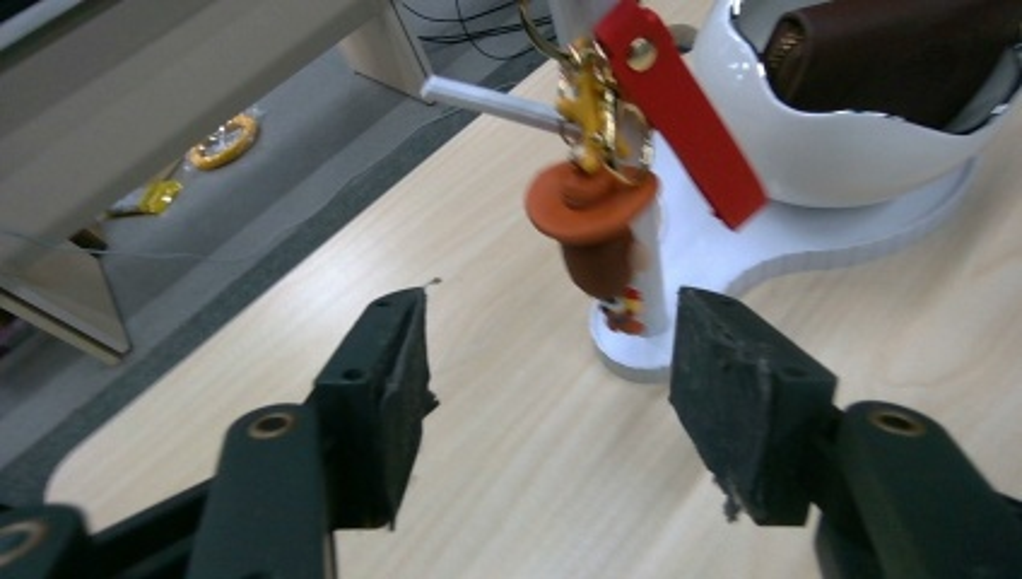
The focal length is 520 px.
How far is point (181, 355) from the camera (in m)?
1.512
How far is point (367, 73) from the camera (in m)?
2.175
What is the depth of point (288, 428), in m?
0.067
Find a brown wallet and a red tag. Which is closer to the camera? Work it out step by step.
Brown wallet: at (895, 56), depth ≈ 20.5 cm
Red tag: at (659, 83), depth ≈ 13.8 cm
Comparison: 13.8 < 20.5
Answer: red tag
